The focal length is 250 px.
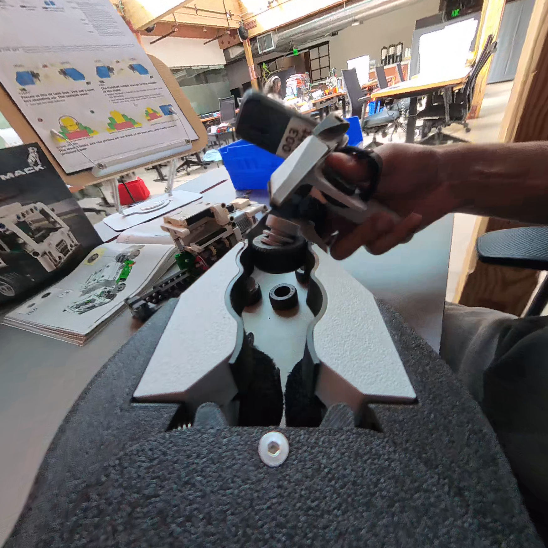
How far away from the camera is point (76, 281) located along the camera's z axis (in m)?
0.391

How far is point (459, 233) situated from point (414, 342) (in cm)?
192.7

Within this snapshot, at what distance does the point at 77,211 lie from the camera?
43.3 cm

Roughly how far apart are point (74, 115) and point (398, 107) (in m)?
3.517

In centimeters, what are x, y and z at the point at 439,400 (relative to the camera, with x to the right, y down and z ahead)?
(4.1, 3.1, 6.2)

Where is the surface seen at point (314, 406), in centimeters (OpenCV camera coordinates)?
(2.9, 9.4, 17.9)

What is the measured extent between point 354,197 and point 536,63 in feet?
2.423

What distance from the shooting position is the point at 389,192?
0.726 feet

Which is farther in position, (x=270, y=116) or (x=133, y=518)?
(x=270, y=116)

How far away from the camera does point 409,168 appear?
8.39 inches

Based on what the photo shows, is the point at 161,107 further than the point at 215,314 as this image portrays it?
Yes

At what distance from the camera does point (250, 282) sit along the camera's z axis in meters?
0.276

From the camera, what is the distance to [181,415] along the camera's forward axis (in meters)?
0.061

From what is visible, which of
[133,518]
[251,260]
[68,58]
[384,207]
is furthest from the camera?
[68,58]

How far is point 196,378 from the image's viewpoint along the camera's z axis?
0.067 m

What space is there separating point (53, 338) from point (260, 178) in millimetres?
481

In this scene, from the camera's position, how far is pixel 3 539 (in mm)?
149

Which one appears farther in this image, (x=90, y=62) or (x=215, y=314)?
(x=90, y=62)

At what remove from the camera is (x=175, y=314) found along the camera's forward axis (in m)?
0.088

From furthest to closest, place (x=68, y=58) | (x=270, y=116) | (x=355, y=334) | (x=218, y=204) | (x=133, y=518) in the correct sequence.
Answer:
1. (x=68, y=58)
2. (x=218, y=204)
3. (x=270, y=116)
4. (x=355, y=334)
5. (x=133, y=518)

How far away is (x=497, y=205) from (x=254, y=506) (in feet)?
1.025

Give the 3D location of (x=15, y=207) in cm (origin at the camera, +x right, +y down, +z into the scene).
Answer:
(-36.7, -9.4, 36.5)

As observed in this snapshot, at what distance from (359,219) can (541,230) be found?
1.051 ft
